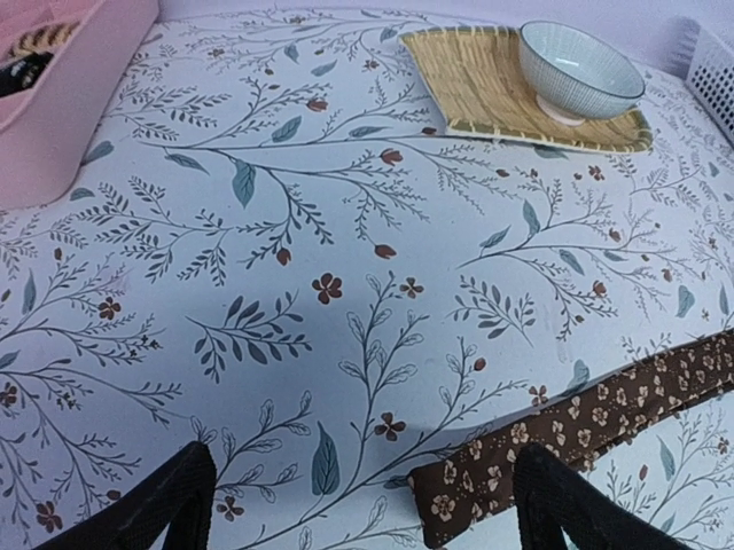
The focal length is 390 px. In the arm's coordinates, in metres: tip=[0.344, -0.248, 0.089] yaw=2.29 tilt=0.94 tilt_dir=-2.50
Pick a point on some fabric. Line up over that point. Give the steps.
Fabric: pixel (462, 489)
Where the gripper would land: (345, 464)
Error right in the picture ≈ 0.048 m
Error up in the picture ≈ -0.013 m
Picture right, in the arm's axes = (cos(yaw), sin(yaw)) = (cos(2.29), sin(2.29)) = (-0.659, 0.752)
Picture up, in the arm's axes = (-sin(yaw), cos(yaw)) = (-0.752, -0.659)
Move = error right * picture right + error up * picture up = 0.048 * (-0.659, 0.752) + (-0.013) * (-0.752, -0.659) = (-0.022, 0.045) m
Target = tip + move = (0.344, -0.248) + (-0.022, 0.045) = (0.322, -0.203) m
Distance to move = sqrt((-0.022)^2 + 0.045^2) = 0.050 m
Lined up already (within 0.02 m)? 0.050 >= 0.02, so no
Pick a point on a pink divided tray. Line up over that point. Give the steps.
Pink divided tray: pixel (49, 120)
Where the gripper would land: (345, 464)
Error right in the picture ≈ -0.198 m
Error up in the picture ≈ 0.171 m
Picture right, in the arm's axes = (cos(yaw), sin(yaw)) = (cos(2.29), sin(2.29)) = (-0.659, 0.752)
Picture up, in the arm's axes = (-sin(yaw), cos(yaw)) = (-0.752, -0.659)
Move = error right * picture right + error up * picture up = -0.198 * (-0.659, 0.752) + 0.171 * (-0.752, -0.659) = (0.002, -0.262) m
Target = tip + move = (0.344, -0.248) + (0.002, -0.262) = (0.346, -0.510) m
Distance to move = sqrt(0.002^2 + (-0.262)^2) = 0.262 m
Lined up already (within 0.02 m)? 0.262 >= 0.02, so no
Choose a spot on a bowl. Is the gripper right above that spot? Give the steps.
Bowl: pixel (571, 56)
Where the gripper would land: (345, 464)
Error right in the picture ≈ 0.192 m
Error up in the picture ≈ 0.303 m
Picture right, in the arm's axes = (cos(yaw), sin(yaw)) = (cos(2.29), sin(2.29)) = (-0.659, 0.752)
Picture up, in the arm's axes = (-sin(yaw), cos(yaw)) = (-0.752, -0.659)
Move = error right * picture right + error up * picture up = 0.192 * (-0.659, 0.752) + 0.303 * (-0.752, -0.659) = (-0.354, -0.055) m
Target = tip + move = (0.344, -0.248) + (-0.354, -0.055) = (-0.010, -0.303) m
Distance to move = sqrt((-0.354)^2 + (-0.055)^2) = 0.358 m
Lined up (within 0.02 m)? 0.358 >= 0.02, so no
